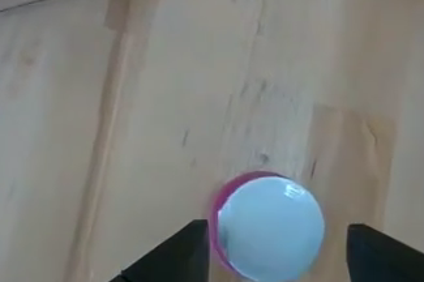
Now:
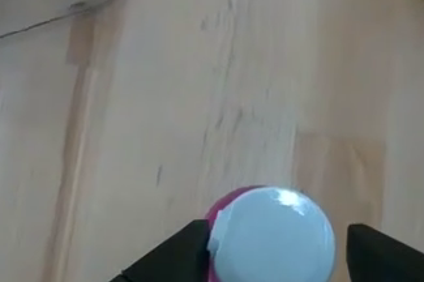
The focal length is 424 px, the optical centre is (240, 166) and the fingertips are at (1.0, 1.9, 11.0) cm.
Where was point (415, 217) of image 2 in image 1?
[418, 194]
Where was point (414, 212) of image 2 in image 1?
[417, 188]
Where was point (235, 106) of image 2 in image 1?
[259, 77]
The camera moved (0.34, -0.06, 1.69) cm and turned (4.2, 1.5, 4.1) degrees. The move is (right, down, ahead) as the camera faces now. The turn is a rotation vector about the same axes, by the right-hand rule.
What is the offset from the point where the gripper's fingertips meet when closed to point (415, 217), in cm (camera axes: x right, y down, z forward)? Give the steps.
Match in image 1: (418, 194)
Lens distortion: small
With the camera's turn undone = (418, 194) rotated by (-4.2, -1.5, -4.1) degrees = (409, 213)
Disparity in x = 409 - 415 = -6 px, too small to triangulate
Depth ≈ 19.4 cm
Right of the camera = (x - centre x) · depth / focal length = (415 - 240) · 19.4 / 424 = 8.0 cm
Down from the camera = (y - centre y) · depth / focal length = (217 - 166) · 19.4 / 424 = 2.3 cm
Offset = (right, down, depth) - fingertips = (8.0, 2.3, 19.4) - (1.0, 1.9, 11.0) = (7.0, 0.4, 8.4) cm
Between the fingers? no
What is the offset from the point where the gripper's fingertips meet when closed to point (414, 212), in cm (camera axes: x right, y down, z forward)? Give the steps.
Match in image 1: (417, 188)
Lens distortion: small
With the camera's turn undone = (417, 188) rotated by (-4.2, -1.5, -4.1) degrees = (407, 207)
Disparity in x = 407 - 414 = -7 px, too small to triangulate
Depth ≈ 19.5 cm
Right of the camera = (x - centre x) · depth / focal length = (414 - 240) · 19.5 / 424 = 8.0 cm
Down from the camera = (y - centre y) · depth / focal length = (212 - 166) · 19.5 / 424 = 2.1 cm
Offset = (right, down, depth) - fingertips = (8.0, 2.1, 19.5) - (1.0, 1.9, 11.0) = (7.0, 0.2, 8.5) cm
Between the fingers? no
